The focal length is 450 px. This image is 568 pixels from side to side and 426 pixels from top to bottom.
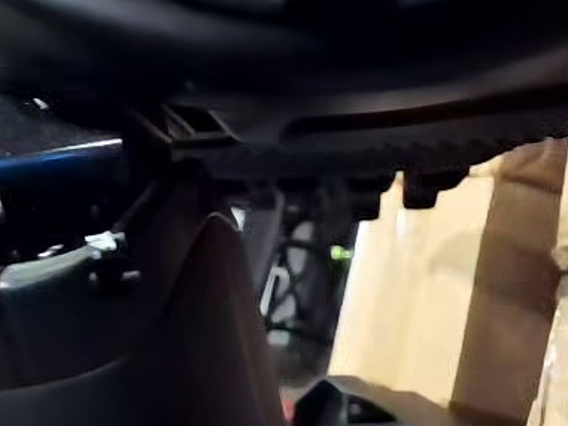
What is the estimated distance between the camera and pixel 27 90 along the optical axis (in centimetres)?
6.8

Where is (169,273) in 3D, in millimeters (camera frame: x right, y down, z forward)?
(-17, 9, 65)

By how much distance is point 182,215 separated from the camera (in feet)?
0.226

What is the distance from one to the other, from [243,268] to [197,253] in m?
0.014

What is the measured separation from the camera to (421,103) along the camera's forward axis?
0.065 meters

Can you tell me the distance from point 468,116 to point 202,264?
1.84 inches

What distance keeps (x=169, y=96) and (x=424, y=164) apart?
0.145 ft

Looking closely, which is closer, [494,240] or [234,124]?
[234,124]

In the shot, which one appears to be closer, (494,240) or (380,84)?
(380,84)

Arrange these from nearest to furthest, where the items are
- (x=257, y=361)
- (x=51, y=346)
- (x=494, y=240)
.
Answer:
(x=51, y=346) < (x=257, y=361) < (x=494, y=240)

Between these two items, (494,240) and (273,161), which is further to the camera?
(494,240)

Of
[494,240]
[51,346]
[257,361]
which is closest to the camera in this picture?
[51,346]

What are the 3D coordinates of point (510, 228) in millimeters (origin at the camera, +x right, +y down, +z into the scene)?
(100, 7, 197)

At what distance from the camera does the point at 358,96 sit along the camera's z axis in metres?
0.062

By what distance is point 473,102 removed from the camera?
6.5 centimetres

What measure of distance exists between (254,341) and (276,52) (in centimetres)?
4.9

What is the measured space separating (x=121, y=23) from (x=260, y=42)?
1.7 cm

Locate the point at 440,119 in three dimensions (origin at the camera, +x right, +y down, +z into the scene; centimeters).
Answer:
(2.4, -1.4, 6.9)

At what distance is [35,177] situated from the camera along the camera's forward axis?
0.068 m

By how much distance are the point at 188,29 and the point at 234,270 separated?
0.128 feet

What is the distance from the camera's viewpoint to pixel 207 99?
0.065m

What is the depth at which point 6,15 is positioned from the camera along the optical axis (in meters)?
0.059

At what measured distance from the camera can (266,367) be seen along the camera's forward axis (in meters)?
0.083
